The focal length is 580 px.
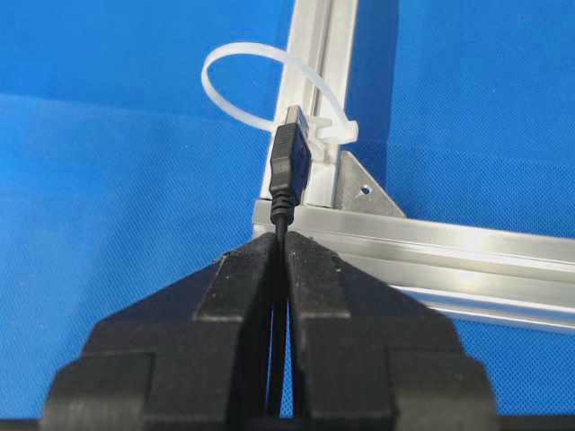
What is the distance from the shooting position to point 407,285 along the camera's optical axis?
22.3cm

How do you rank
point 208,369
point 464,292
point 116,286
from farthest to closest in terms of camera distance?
point 116,286
point 464,292
point 208,369

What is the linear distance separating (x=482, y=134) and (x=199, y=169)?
137mm

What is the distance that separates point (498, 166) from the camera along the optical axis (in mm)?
273

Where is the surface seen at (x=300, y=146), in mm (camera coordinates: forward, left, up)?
(178, -5, 24)

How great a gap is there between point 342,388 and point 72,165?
23.7 centimetres

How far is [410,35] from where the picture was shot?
308 mm

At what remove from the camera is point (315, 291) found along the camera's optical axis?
0.10 metres

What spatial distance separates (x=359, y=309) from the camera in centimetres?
8.9

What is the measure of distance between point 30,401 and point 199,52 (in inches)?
7.29

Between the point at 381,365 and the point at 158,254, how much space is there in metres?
0.20

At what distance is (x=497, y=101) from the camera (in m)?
0.29

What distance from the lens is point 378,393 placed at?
0.07 meters

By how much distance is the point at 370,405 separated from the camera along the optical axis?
6.7 centimetres

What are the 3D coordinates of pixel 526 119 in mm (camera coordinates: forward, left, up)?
(285, -118, 51)

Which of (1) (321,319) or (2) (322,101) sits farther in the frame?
(2) (322,101)

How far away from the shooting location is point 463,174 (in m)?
0.27

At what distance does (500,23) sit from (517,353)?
0.18 meters

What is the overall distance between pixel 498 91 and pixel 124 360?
0.27 m

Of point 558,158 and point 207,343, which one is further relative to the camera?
point 558,158

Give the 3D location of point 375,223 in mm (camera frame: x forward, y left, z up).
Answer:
(231, -36, 0)

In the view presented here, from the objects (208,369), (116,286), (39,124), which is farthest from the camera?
(39,124)

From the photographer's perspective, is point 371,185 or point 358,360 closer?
point 358,360
